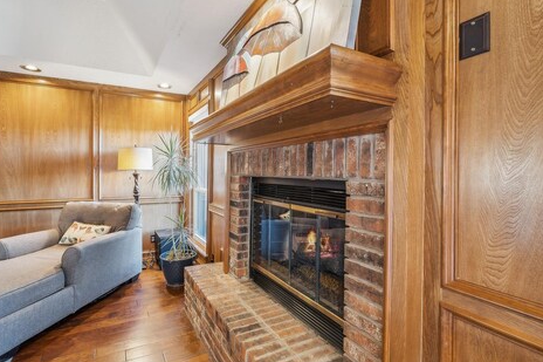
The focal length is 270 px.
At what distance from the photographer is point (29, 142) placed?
2976 millimetres

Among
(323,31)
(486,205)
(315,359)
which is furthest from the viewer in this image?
(315,359)

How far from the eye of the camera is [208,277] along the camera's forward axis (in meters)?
2.11

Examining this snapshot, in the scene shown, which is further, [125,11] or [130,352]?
[125,11]

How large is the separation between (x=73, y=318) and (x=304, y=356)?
82.6 inches

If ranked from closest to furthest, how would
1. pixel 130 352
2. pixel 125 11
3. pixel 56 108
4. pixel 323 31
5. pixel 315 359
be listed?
pixel 323 31
pixel 315 359
pixel 130 352
pixel 125 11
pixel 56 108

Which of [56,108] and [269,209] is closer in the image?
[269,209]

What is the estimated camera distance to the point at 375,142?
3.50 feet

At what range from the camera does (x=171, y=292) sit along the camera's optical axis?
2.77 meters

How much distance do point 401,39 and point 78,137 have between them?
374 cm

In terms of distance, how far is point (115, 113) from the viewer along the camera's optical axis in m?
3.44

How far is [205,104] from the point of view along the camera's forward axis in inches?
123

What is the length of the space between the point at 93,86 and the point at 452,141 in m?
3.91

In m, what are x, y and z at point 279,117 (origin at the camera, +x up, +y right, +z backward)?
(0.27, 0.02, -1.16)

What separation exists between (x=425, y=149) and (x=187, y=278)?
1.95m

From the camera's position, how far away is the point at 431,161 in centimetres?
92

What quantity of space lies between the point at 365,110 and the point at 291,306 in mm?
1197

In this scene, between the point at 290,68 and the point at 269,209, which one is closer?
the point at 290,68

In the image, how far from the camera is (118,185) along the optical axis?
11.6 feet

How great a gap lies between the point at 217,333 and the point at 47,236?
2.30 metres

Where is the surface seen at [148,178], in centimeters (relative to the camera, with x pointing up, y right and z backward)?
(4, -180, -371)

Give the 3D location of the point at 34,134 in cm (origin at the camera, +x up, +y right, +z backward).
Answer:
(58, -292, -300)

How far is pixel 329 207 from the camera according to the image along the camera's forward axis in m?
1.40
